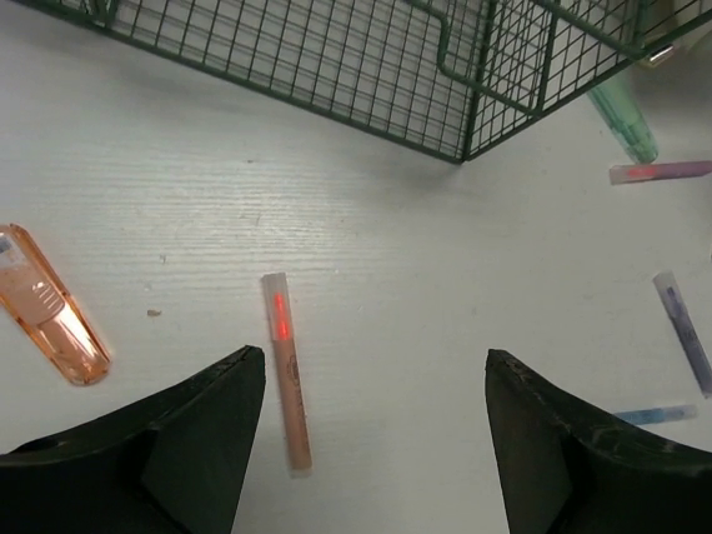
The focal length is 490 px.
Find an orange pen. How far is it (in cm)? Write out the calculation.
Pixel: (287, 375)
Edges: (273, 275), (301, 471)
Apparent size = sqrt((301 - 273)**2 + (471 - 275)**2) = 198 px
True size ~ 11.6 cm
Distance from the camera = focal length * true size / apparent size = 490 * 11.6 / 198 = 28.7 cm
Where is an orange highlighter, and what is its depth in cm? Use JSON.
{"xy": [50, 319], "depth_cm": 23.6}
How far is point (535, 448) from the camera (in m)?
0.097
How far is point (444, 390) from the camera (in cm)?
32.7
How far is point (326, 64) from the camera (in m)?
0.306
